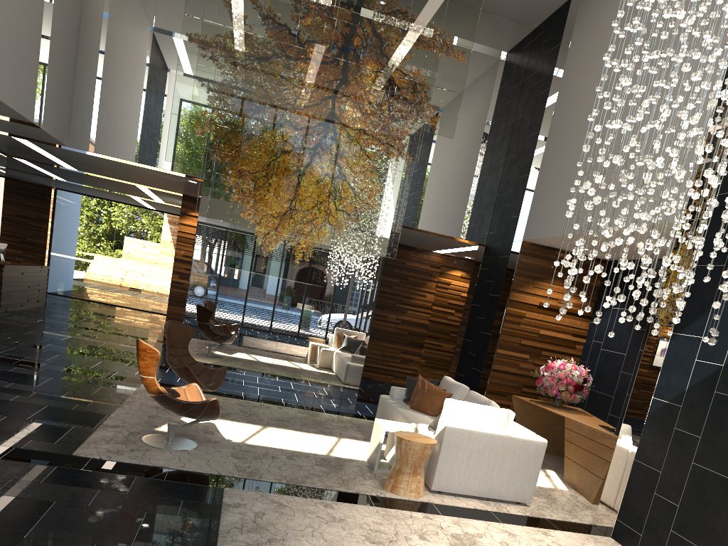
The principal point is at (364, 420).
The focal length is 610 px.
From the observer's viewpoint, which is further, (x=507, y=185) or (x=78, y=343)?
(x=78, y=343)

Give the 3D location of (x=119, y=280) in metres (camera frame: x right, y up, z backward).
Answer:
(-6.89, 3.93, -17.25)

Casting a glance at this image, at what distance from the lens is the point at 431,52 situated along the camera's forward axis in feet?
26.2

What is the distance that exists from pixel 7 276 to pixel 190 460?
887 centimetres

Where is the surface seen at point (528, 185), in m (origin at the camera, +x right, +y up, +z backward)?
(2.25, 3.22, -8.40)

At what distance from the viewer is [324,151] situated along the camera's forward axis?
26.3 ft

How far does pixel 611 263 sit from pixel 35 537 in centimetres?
780

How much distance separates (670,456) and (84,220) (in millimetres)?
16568

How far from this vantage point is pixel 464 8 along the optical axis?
7921 mm

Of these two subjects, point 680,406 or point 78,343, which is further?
point 78,343

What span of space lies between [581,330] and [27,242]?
14.6 meters

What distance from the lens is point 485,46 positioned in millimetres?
8944

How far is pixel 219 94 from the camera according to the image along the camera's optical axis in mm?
7651

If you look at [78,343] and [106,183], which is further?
[106,183]

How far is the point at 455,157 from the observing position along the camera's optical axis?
9227 mm

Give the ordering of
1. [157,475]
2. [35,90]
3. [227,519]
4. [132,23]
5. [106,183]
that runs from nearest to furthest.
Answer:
[227,519], [157,475], [35,90], [132,23], [106,183]

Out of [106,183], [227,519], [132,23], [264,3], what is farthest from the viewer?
[106,183]

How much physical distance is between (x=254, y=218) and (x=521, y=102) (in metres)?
4.43

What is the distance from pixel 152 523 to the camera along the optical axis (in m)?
3.88

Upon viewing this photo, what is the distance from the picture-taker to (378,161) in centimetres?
817

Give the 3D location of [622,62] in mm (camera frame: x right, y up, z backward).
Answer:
(1547, 2139, -3669)

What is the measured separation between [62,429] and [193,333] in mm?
2363

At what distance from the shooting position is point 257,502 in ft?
15.0
